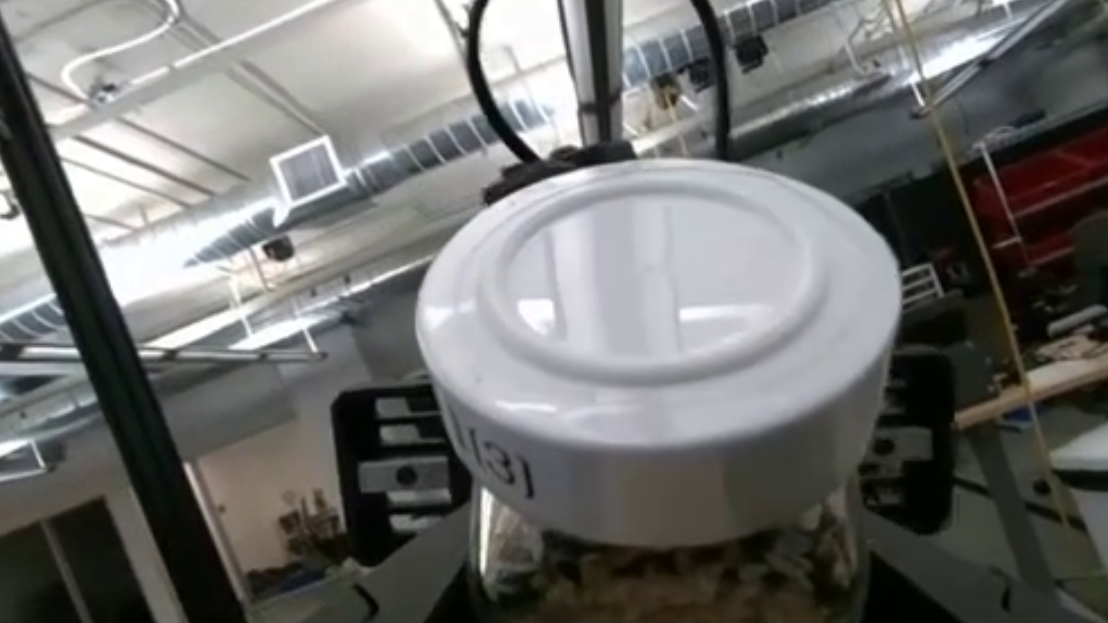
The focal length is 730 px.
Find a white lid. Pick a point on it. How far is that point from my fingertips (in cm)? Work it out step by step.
Where the fingertips would meet: at (652, 525), depth ≈ 10.9 cm
White lid: at (660, 301), depth ≈ 7.1 cm
Forward = object depth − fingertip depth = 7.1 − 10.9 = -3.8 cm
Right of the fingertips ≈ -0.3 cm
Down from the fingertips ≈ -2.8 cm
Total distance = √(forward² + right² + down²) = √((-3.8)² + (-0.3)² + (-2.8)²) = 4.7 cm
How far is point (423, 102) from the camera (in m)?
3.916
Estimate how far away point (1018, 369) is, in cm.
209.2
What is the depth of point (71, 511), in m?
4.735
